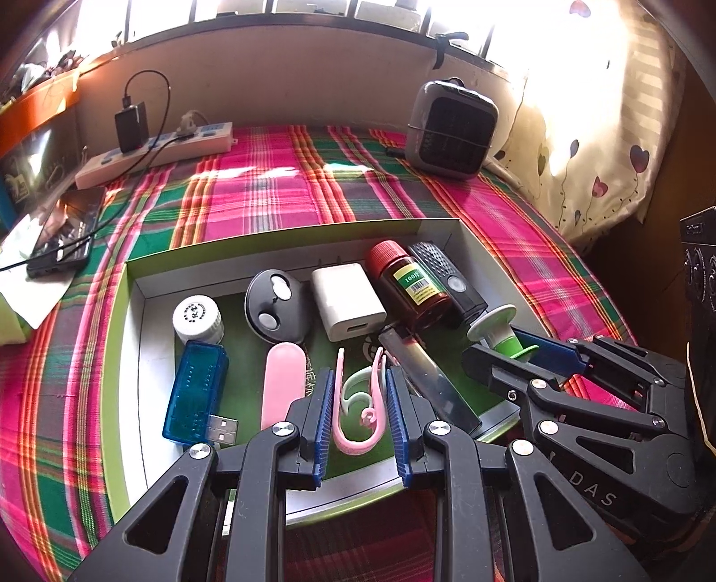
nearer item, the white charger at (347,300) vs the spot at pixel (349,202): The white charger at (347,300)
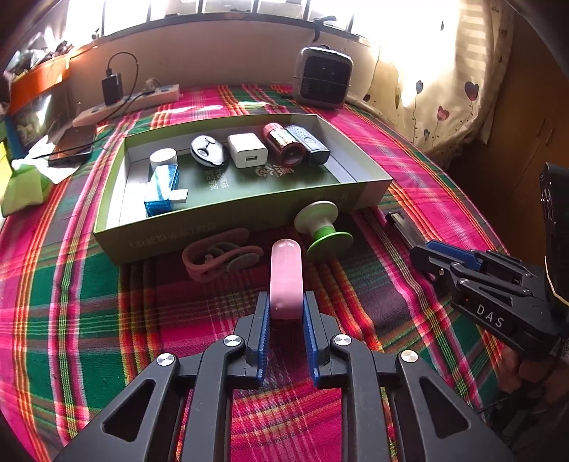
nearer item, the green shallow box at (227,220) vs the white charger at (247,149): The green shallow box
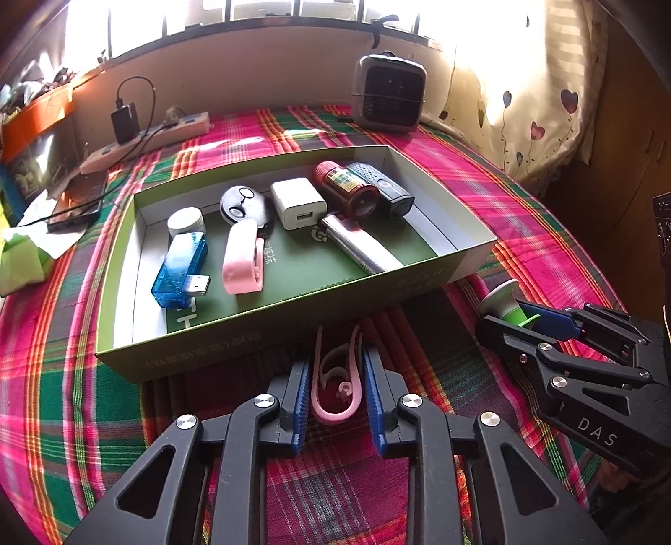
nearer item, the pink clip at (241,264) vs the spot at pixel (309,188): The pink clip at (241,264)
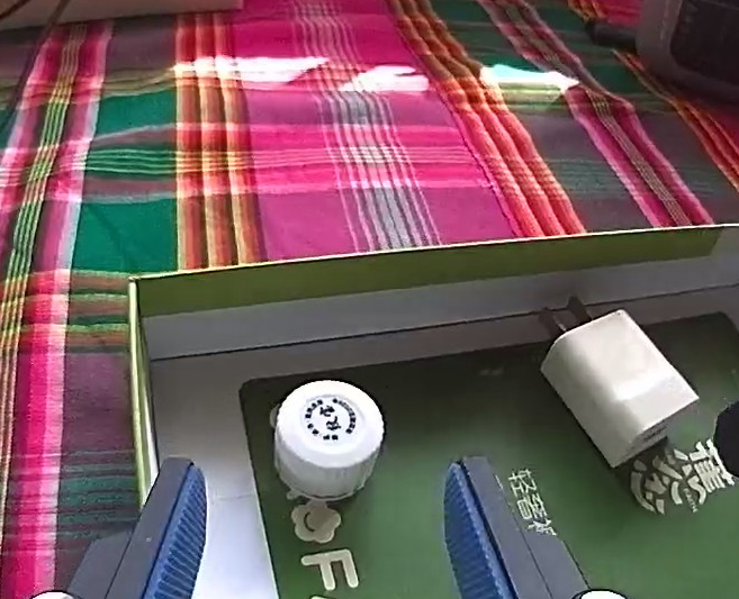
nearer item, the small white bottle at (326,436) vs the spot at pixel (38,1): The small white bottle at (326,436)
